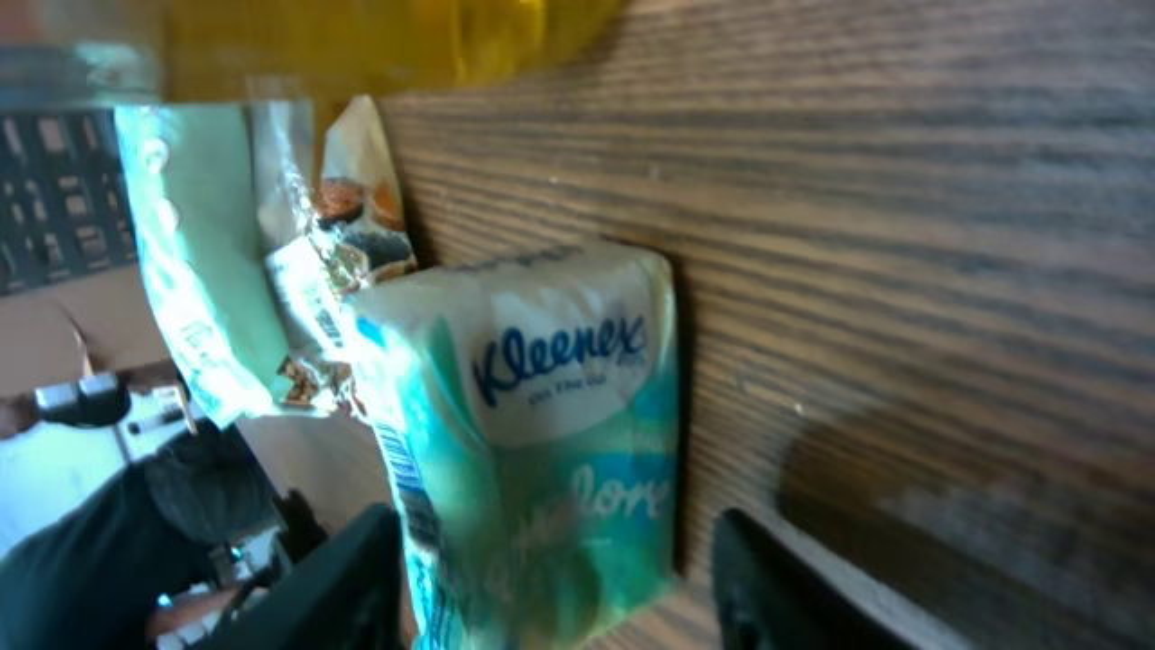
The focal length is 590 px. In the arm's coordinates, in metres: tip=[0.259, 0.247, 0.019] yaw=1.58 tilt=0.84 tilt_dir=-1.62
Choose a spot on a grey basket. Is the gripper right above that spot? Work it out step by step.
Grey basket: pixel (65, 226)
Where the gripper would land: (571, 537)
Offset right in the picture ≈ -0.423 m
Offset up in the picture ≈ -0.013 m, ignoring height (the point only appears above the landing spot because of the viewpoint)
Picture right, in the arm's axes = (cos(yaw), sin(yaw)) = (cos(1.58), sin(1.58)) = (-0.009, 1.000)
Picture up, in the arm's axes = (-sin(yaw), cos(yaw)) = (-1.000, -0.009)
Move = offset right × picture right + offset up × picture up = -0.423 × (-0.009, 1.000) + (-0.013) × (-1.000, -0.009) = (0.017, -0.423) m
New position = tip + move = (0.259, 0.247) + (0.017, -0.423) = (0.276, -0.176) m
Length of the move = √(0.017² + (-0.423)²) = 0.423 m
Lined up (within 0.02 m)? 0.423 ≥ 0.02, so no
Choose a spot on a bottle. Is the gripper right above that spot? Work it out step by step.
Bottle: pixel (383, 60)
Where the gripper would land: (571, 537)
Offset right in the picture ≈ -0.037 m
Offset up in the picture ≈ 0.071 m
Picture right, in the arm's axes = (cos(yaw), sin(yaw)) = (cos(1.58), sin(1.58)) = (-0.009, 1.000)
Picture up, in the arm's axes = (-sin(yaw), cos(yaw)) = (-1.000, -0.009)
Move = offset right × picture right + offset up × picture up = -0.037 × (-0.009, 1.000) + 0.071 × (-1.000, -0.009) = (-0.071, -0.038) m
New position = tip + move = (0.259, 0.247) + (-0.071, -0.038) = (0.188, 0.209) m
Length of the move = √((-0.071)² + (-0.038)²) = 0.081 m
Lined up (within 0.02 m)? 0.081 ≥ 0.02, so no
